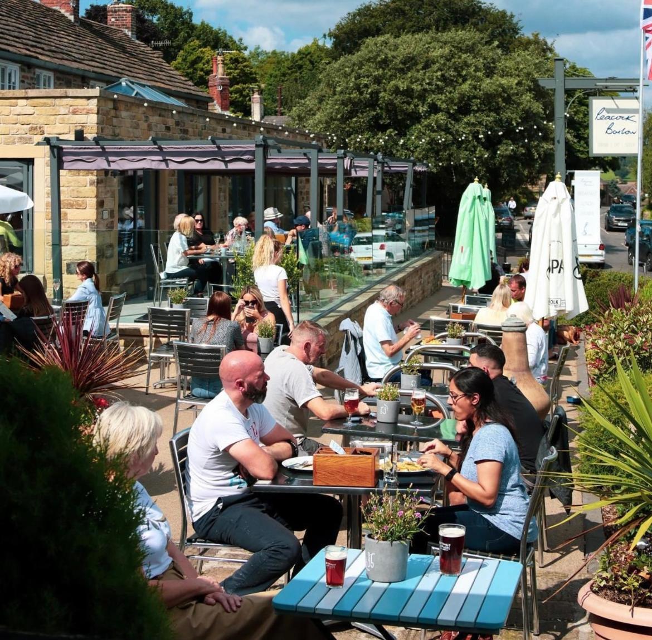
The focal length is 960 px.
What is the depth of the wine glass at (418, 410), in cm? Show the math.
Edges: (418, 389), (418, 426)
Actual span ≈ 24.5 cm
Span in pixels = 426 − 389 = 37 px
Depth = focal length × actual span ÷ span in pixels = 960 × 24.5 ÷ 37 = 635.7 cm
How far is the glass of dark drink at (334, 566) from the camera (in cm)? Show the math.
Edges: (335, 545), (335, 587)
Actual span ≈ 16.2 cm
Span in pixels = 587 − 545 = 42 px
Depth = focal length × actual span ÷ span in pixels = 960 × 16.2 ÷ 42 = 370.3 cm
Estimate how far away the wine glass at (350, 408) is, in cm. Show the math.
Edges: (351, 388), (351, 424)
Actual span ≈ 22.9 cm
Span in pixels = 424 − 388 = 36 px
Depth = focal length × actual span ÷ span in pixels = 960 × 22.9 ÷ 36 = 610.7 cm
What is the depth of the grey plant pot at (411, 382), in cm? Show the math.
Edges: (400, 382), (420, 381)
Actual span ≈ 14.7 cm
Span in pixels = √((420 − 400)² + (382 − 381)²) = 20 px
Depth = focal length × actual span ÷ span in pixels = 960 × 14.7 ÷ 20 = 705.6 cm
